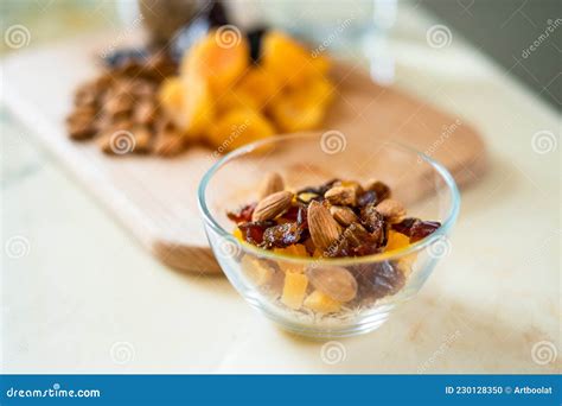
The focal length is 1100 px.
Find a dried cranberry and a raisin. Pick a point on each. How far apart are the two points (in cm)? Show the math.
Dried cranberry: pixel (281, 235), depth ≈ 47.8 cm
Raisin: pixel (378, 280), depth ≈ 46.5 cm
Difference across the image ≈ 4.5 cm
Depth difference = 47.8 − 46.5 = 1.3 cm
Total distance = √(difference across the image² + depth difference²) = √(4.5² + 1.3²) = 4.7 cm
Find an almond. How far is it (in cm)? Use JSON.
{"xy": [321, 226], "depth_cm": 47.4}
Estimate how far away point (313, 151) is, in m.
0.60
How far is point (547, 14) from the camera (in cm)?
70.1
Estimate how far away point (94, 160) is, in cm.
62.9
